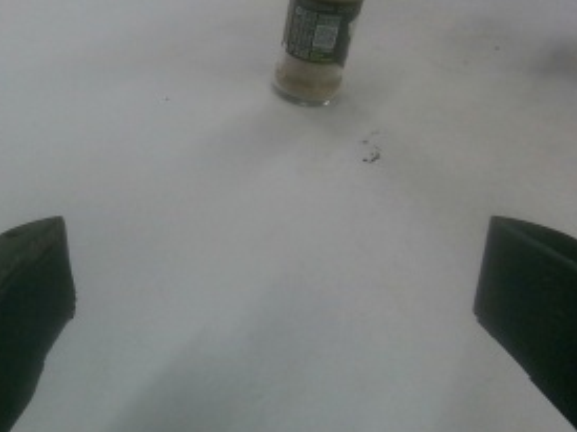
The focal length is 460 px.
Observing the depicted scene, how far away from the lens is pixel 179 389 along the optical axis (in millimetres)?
137

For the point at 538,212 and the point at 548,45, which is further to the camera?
the point at 548,45

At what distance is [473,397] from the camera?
15.7 centimetres

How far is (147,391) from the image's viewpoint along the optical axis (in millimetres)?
135

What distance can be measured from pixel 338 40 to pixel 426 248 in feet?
0.374

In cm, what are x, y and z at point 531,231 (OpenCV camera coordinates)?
(4.4, 0.3, 8.9)

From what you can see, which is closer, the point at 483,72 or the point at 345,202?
the point at 345,202

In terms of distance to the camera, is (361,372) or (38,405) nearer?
(38,405)

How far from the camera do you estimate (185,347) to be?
0.147 m

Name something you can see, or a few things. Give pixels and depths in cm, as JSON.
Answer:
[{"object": "jar", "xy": [317, 28], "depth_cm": 22.9}]

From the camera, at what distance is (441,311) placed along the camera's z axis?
0.585 ft

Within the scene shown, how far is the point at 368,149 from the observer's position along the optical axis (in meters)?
0.244

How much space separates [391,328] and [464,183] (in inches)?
4.01

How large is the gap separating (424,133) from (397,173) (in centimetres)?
4.5

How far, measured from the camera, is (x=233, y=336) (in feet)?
0.504

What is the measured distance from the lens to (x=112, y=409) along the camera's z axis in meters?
0.129

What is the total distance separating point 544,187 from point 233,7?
0.815ft

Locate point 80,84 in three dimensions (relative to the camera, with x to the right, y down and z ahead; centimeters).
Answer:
(-11.7, -7.4, 24.2)
